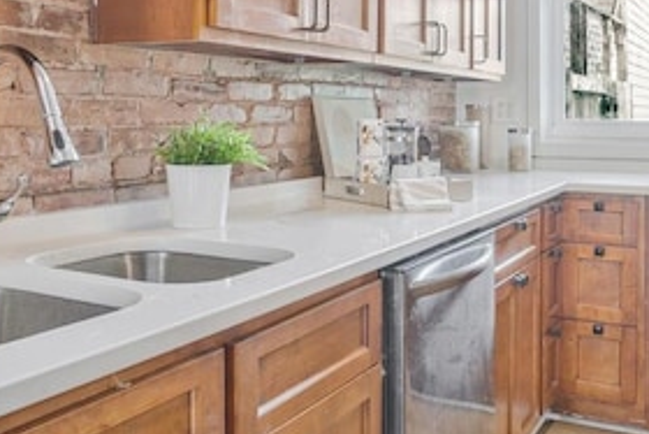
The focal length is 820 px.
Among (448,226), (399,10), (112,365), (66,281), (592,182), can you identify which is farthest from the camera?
(592,182)

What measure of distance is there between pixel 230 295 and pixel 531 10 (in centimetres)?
284

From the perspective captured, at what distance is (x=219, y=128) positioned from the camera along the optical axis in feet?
6.26

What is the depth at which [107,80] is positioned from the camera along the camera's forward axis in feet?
6.09

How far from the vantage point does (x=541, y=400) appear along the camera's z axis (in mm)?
2927

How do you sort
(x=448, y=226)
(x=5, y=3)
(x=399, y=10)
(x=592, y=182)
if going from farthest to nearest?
(x=592, y=182) > (x=399, y=10) > (x=448, y=226) > (x=5, y=3)

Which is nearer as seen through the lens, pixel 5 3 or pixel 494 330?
pixel 5 3

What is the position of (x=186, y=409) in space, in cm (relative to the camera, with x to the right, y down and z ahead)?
(-18, 25, 112)

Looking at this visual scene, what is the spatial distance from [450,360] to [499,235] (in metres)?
0.53

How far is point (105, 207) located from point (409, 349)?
73cm

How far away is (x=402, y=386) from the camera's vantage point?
1681 mm

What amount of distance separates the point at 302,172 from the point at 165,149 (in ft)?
2.45

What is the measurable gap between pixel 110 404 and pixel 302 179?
1.57 metres

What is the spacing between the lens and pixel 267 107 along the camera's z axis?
7.92 feet

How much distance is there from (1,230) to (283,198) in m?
0.94

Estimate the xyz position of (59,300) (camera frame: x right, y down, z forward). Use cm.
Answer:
(-42, 13, 132)

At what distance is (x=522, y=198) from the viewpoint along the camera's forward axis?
249cm

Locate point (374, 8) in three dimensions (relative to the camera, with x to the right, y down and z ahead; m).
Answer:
(0.14, -0.59, 2.29)

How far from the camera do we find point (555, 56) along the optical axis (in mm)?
3702

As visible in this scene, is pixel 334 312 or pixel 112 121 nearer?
pixel 334 312

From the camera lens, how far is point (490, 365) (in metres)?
2.15

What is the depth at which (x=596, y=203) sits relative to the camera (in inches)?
116

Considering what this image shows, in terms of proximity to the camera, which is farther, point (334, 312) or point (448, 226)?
point (448, 226)
